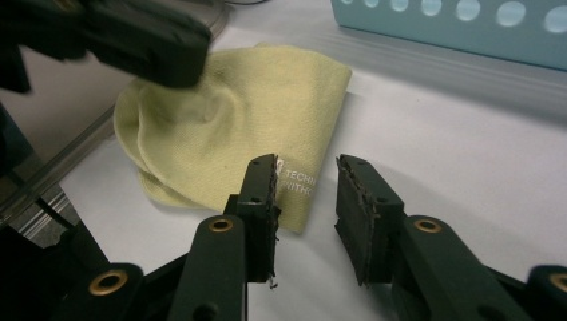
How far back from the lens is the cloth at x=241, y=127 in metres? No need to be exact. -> around 0.13 m
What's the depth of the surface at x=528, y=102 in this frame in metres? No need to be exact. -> around 0.11 m
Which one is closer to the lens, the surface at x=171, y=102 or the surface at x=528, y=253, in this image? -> the surface at x=528, y=253
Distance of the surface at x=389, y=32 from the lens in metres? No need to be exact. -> around 0.15 m
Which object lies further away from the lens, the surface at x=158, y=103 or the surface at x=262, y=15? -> the surface at x=262, y=15
